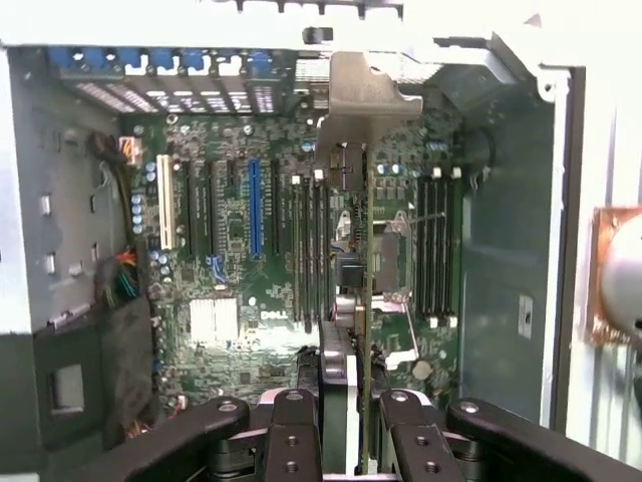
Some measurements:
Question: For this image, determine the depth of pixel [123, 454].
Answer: 7.8 cm or so.

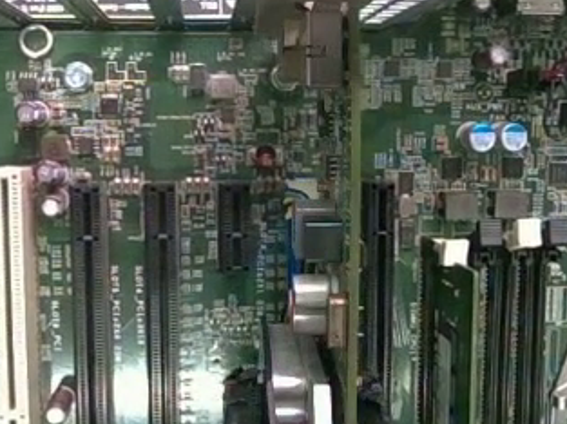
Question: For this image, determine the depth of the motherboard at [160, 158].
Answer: 20.2 cm or so.

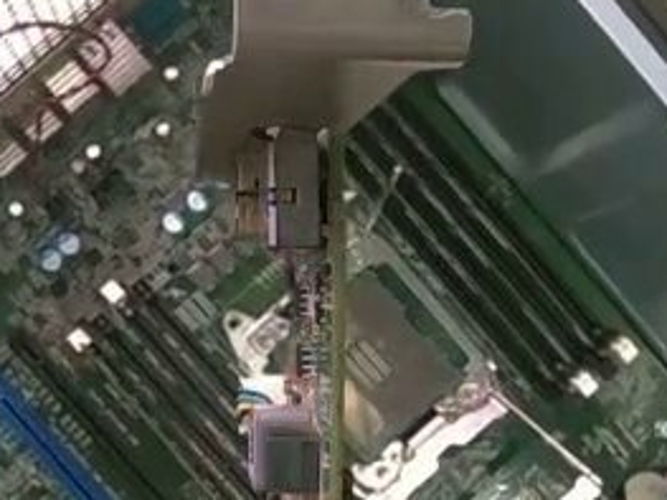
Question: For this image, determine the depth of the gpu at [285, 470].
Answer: 14.1 cm or so.

